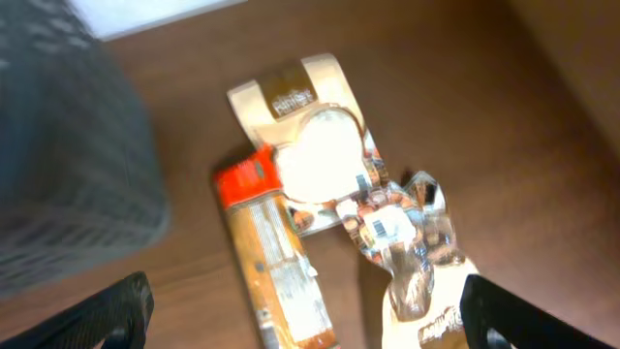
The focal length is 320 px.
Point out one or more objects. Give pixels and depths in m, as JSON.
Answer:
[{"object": "cream pouches", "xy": [408, 253], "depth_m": 0.355}, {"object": "orange pasta packet", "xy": [277, 267], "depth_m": 0.352}]

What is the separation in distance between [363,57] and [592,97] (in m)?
0.335

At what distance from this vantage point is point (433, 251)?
14.33 inches

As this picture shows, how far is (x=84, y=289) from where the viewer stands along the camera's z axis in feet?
1.283

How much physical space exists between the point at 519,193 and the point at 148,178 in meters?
0.473

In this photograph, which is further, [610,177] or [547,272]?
[610,177]

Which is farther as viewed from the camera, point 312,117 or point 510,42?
point 510,42

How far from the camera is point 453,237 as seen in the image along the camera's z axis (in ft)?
1.195

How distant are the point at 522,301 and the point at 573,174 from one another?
0.472m

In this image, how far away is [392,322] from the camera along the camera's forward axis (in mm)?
345

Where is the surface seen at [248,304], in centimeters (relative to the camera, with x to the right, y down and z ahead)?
(-7.2, 16.0, 38.3)

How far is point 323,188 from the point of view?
395 mm

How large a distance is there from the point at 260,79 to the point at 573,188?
45.4cm

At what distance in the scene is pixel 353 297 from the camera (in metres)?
0.383

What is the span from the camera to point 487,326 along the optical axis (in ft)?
0.266

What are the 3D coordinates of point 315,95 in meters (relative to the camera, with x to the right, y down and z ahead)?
(0.011, -0.107, 0.431)

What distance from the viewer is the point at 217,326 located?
376mm

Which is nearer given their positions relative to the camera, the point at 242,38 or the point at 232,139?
the point at 232,139
